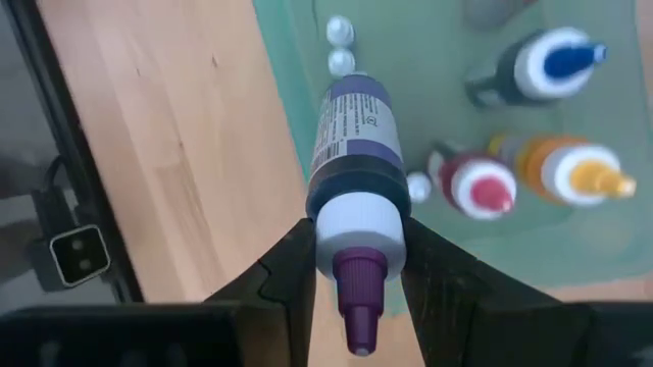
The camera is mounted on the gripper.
<question>Can you tell how far the spot at pixel (630, 251) is from the camera? Tell me briefly.</question>
<answer>Close to 24.5 centimeters.</answer>
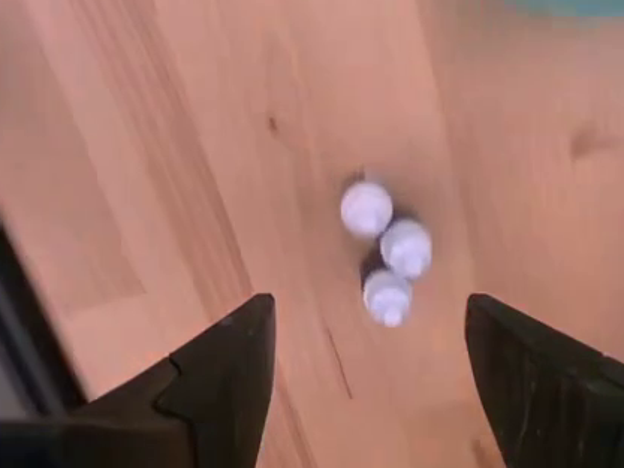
<question>Can you tell how far the spot at pixel (319, 56) is from the camera? Tell me briefly.</question>
<answer>Close to 18.2 centimeters.</answer>
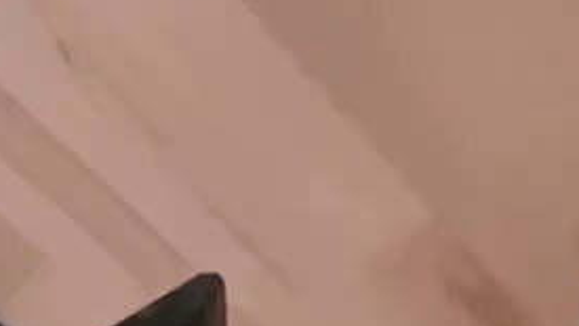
<question>Can you tell how far the spot at pixel (417, 169) is from the camera? Tell me briefly.</question>
<answer>Close to 26.7 centimeters.</answer>
